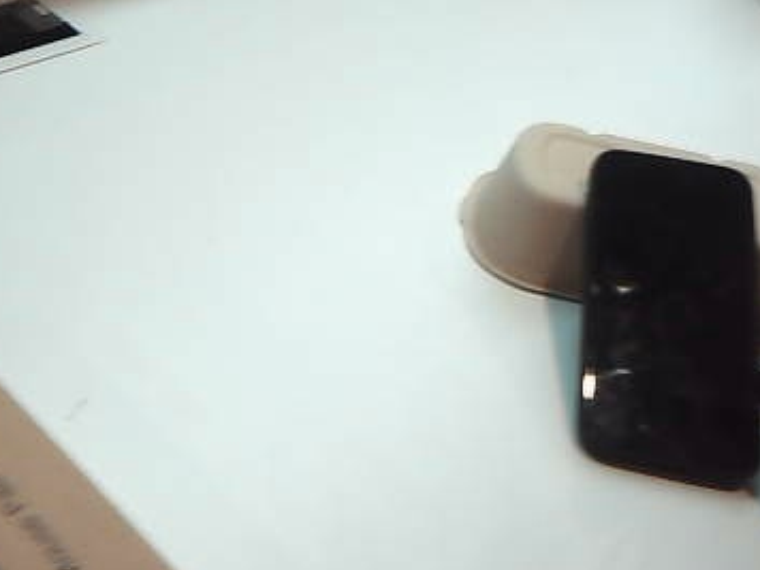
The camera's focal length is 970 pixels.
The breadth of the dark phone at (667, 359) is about 8.0cm.
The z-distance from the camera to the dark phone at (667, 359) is 44.9cm.
